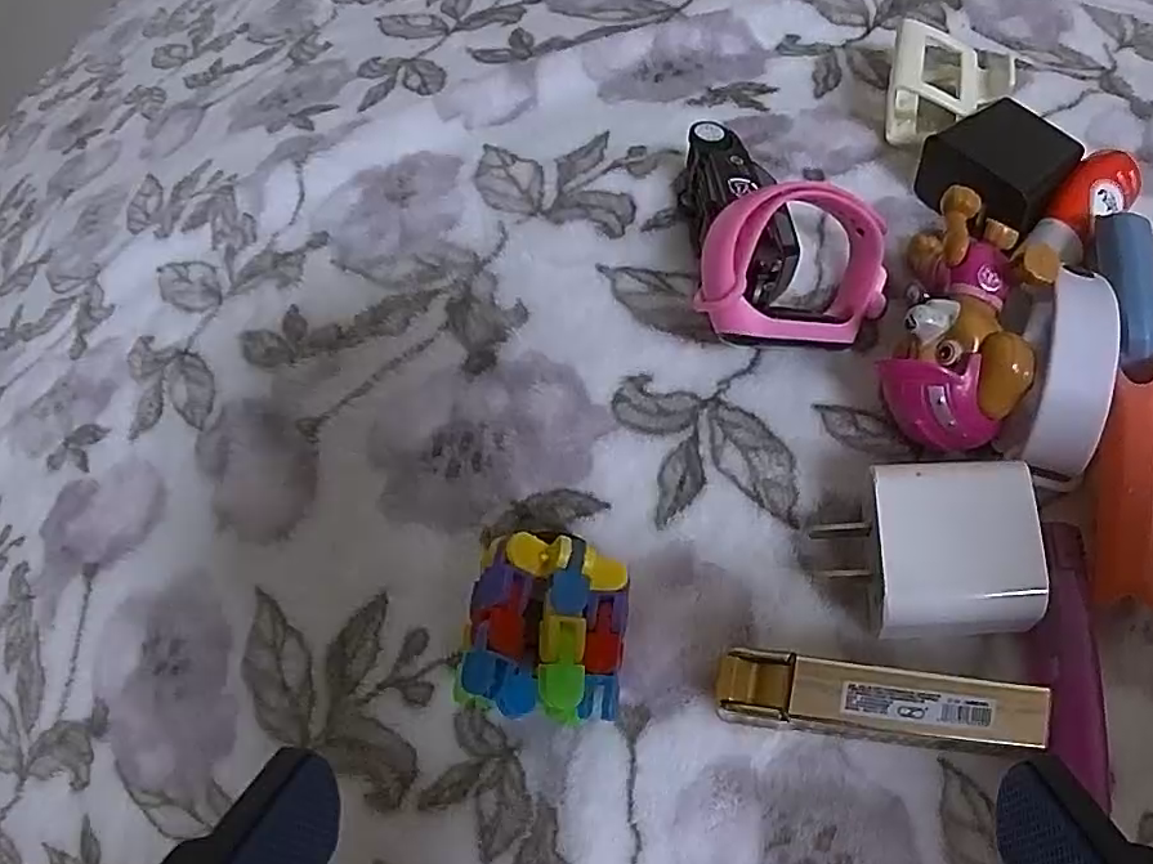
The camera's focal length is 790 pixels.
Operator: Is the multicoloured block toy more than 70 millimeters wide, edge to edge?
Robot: no
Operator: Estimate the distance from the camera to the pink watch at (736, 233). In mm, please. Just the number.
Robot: 197
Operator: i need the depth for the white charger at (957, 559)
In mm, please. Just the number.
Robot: 177
